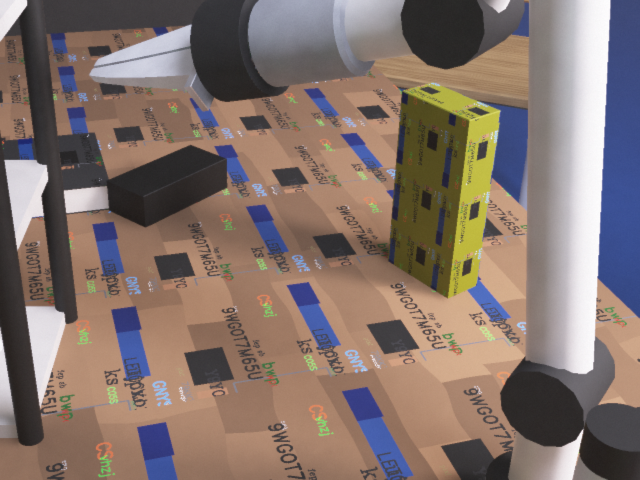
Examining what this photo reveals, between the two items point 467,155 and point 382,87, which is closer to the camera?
point 467,155

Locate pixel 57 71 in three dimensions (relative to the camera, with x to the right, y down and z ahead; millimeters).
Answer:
(-383, -246, 1383)

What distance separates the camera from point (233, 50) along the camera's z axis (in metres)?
0.611

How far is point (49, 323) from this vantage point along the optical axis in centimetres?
81.4

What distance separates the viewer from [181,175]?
3.332 ft

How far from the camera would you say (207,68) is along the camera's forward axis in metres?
0.626

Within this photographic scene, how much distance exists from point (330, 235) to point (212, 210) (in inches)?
5.35

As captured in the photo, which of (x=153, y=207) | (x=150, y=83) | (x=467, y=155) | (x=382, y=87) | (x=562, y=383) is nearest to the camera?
(x=562, y=383)

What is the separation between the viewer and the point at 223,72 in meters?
0.622

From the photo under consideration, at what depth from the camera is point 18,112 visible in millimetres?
1245

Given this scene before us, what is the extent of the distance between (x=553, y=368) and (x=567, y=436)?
4.3 centimetres

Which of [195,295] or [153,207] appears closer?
[195,295]

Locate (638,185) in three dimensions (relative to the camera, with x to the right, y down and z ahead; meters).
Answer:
(0.903, -0.154, 2.688)

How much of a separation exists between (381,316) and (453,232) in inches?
3.95

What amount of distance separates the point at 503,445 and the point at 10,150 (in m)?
0.657

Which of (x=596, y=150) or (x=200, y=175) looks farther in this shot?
(x=200, y=175)

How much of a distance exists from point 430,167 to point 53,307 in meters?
0.358

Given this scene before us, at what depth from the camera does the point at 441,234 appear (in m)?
0.872

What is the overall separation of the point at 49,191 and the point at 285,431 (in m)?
0.272

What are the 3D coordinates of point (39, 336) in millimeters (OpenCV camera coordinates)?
(-236, 81, 797)

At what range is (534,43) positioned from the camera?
0.498m

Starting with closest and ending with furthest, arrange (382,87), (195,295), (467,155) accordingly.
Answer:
(467,155) < (195,295) < (382,87)

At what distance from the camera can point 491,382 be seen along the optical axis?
78.5cm
